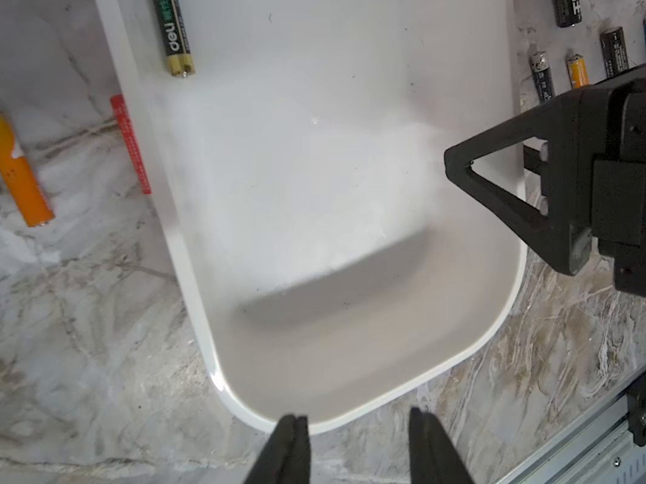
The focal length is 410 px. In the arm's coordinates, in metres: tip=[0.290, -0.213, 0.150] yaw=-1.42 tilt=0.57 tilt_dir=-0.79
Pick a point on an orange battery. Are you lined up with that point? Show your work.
Orange battery: pixel (0, 140)
Spot straight below the gripper: (243, 270)
Offset right in the picture: about -0.092 m
Offset up in the picture: about 0.066 m
Picture right, in the arm's axes = (cos(yaw), sin(yaw)) = (cos(-1.42), sin(-1.42)) = (0.150, -0.989)
Picture up, in the arm's axes = (-sin(yaw), cos(yaw)) = (0.989, 0.150)
Move = offset right * picture right + offset up * picture up = -0.092 * (0.150, -0.989) + 0.066 * (0.989, 0.150) = (0.051, 0.101) m
Target = tip + move = (0.290, -0.213) + (0.051, 0.101) = (0.341, -0.112) m
Length of the move = sqrt(0.051^2 + 0.101^2) = 0.113 m
Lined up (within 0.02 m)? 0.113 >= 0.02, so no
